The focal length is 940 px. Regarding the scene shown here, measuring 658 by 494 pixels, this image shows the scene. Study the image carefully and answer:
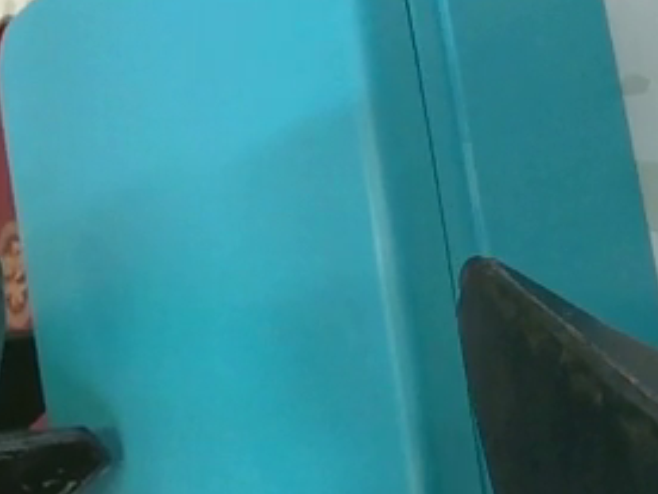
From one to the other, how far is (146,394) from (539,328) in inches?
5.79

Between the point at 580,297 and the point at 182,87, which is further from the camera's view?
the point at 182,87

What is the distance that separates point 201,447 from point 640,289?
10.4 cm

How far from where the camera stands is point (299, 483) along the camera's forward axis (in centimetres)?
19.4

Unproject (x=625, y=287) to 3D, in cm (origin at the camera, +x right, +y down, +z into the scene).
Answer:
(6.0, 0.8, 19.8)

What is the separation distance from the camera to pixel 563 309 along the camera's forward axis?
4.81 inches

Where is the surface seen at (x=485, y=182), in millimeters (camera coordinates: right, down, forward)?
(28, -12, 173)

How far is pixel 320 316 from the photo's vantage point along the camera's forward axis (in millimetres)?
183

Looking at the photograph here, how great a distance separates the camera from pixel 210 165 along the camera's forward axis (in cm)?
20.7

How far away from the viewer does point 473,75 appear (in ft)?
0.576

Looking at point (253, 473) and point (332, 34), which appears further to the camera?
point (253, 473)

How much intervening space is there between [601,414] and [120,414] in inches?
7.08

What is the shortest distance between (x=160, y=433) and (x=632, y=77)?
14.0 centimetres

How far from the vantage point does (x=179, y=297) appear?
0.223 meters

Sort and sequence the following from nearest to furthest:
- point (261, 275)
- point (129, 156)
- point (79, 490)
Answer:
point (261, 275)
point (129, 156)
point (79, 490)

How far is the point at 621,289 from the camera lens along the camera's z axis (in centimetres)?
19.6

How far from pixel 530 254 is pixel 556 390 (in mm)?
73

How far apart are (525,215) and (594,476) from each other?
0.086 meters

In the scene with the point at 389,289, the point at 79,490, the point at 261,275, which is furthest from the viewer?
the point at 79,490

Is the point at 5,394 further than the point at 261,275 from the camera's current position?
Yes

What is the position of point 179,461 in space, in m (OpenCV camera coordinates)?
(-0.037, 0.052, 0.231)

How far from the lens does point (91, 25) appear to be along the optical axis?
0.800ft

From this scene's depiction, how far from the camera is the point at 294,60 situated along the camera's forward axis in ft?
0.597
